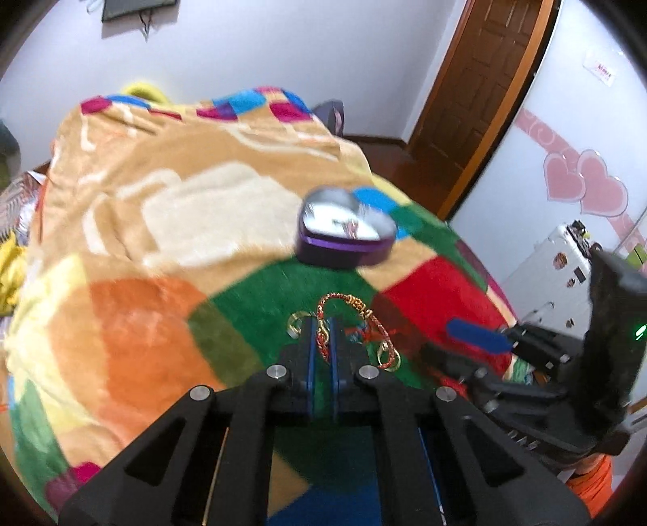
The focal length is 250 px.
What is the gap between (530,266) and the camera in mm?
625

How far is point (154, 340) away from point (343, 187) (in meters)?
0.286

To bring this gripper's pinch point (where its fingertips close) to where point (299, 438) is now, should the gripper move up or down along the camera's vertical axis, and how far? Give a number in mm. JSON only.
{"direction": "down", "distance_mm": 71}

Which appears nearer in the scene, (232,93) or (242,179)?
(242,179)

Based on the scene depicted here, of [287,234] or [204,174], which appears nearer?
[287,234]

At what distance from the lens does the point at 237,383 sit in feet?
0.443

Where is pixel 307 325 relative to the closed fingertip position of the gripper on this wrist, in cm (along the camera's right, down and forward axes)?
(-0.7, -0.5, -2.0)

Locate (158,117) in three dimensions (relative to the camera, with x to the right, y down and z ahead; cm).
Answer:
(-38.6, -33.4, 41.2)

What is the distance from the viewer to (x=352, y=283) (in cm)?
22.0

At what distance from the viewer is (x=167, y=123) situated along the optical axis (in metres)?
0.422

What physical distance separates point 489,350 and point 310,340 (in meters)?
0.150

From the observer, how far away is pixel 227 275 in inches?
7.79

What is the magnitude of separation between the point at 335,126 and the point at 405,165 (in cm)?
79.0

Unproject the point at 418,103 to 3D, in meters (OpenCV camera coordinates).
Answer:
(0.812, -1.345, 1.708)

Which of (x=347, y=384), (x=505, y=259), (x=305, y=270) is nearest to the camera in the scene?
(x=347, y=384)

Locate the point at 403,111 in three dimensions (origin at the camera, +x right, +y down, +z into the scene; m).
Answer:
(0.677, -1.277, 1.765)

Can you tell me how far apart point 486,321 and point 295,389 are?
0.239 meters

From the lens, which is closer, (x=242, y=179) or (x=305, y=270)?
(x=305, y=270)

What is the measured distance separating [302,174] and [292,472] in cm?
32.8

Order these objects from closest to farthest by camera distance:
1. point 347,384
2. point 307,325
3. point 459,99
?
point 347,384
point 307,325
point 459,99

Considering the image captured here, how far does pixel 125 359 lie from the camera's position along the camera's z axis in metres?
0.104

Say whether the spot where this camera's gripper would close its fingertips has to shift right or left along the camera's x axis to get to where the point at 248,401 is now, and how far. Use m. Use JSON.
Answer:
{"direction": "left", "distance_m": 0.023}

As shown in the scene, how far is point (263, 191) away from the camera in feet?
0.950

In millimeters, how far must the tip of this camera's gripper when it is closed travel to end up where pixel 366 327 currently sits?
73

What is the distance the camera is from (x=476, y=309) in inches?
8.98

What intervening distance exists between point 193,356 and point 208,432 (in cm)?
9.1

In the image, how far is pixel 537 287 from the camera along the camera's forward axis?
596 mm
